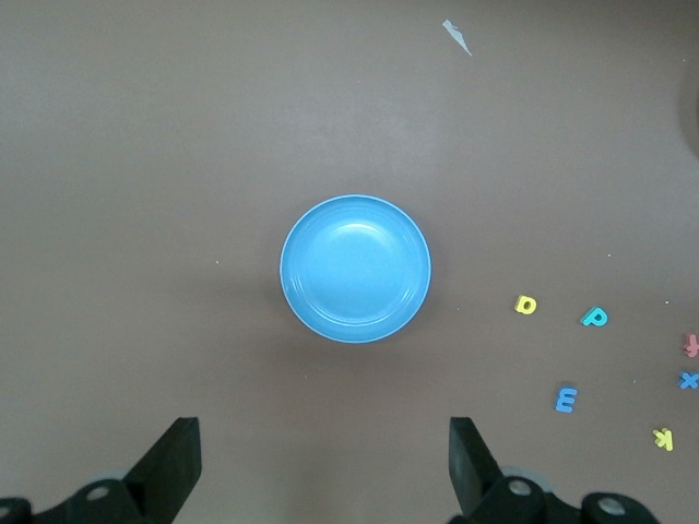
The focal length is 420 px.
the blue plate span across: 198 mm
